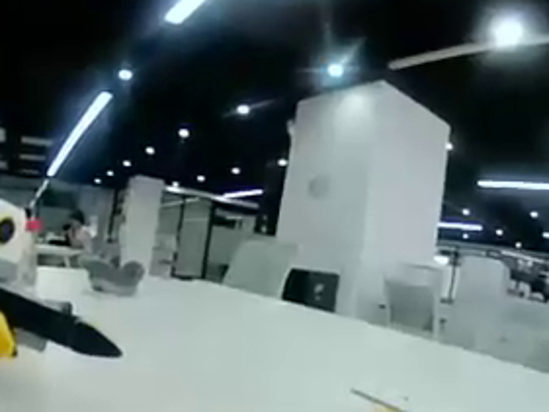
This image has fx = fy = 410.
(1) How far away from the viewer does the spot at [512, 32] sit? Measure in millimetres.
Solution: roughly 2210 mm
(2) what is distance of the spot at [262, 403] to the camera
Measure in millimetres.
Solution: roughly 354 mm
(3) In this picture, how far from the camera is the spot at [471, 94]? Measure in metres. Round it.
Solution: roughly 3.15 m
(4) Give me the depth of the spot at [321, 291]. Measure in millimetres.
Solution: roughly 2449 mm
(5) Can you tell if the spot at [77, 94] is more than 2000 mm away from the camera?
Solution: yes
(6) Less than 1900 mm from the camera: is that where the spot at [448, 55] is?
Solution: no
